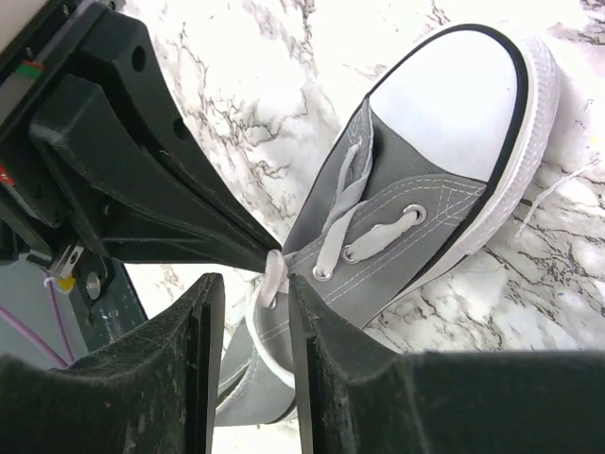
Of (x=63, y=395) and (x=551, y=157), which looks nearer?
(x=63, y=395)

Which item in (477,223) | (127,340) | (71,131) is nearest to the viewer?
(127,340)

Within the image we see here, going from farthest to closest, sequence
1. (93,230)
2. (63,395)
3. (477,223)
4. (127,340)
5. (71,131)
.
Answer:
(477,223)
(93,230)
(71,131)
(127,340)
(63,395)

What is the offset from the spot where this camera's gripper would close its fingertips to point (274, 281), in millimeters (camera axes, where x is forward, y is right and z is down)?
(43, 4, 6)

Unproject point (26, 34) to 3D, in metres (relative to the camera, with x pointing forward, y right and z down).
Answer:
(0.110, -0.078, -0.055)

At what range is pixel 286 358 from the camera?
20.2 cm

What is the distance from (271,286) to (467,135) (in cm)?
10.4

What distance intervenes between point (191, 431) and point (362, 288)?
115 mm

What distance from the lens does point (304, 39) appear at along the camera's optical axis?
0.859 ft

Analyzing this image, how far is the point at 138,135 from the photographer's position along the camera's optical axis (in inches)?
5.50

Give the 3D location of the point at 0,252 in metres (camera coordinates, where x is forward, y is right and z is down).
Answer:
(0.372, -0.293, 0.024)

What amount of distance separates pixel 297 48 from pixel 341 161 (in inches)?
4.15

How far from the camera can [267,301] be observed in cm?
19.4

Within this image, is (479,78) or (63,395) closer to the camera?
(63,395)

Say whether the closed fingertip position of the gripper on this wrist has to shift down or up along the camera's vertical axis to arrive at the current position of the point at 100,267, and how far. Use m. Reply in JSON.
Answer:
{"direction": "down", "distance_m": 0.024}

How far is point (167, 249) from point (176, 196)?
4.2 centimetres

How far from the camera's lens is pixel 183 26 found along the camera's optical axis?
0.34 m

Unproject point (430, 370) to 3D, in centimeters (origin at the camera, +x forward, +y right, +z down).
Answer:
(3.4, 1.0, 1.1)

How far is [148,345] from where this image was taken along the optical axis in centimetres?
7.9

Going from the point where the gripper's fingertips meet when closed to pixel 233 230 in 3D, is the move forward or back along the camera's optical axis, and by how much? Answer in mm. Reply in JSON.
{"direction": "forward", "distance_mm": 25}

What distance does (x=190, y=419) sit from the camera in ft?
0.28

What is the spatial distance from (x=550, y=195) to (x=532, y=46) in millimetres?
64

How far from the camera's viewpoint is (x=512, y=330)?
0.20 m

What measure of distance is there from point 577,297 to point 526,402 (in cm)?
17.9

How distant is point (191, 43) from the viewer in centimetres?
33.2

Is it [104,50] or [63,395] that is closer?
[63,395]

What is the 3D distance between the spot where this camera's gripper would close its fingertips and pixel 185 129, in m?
0.07
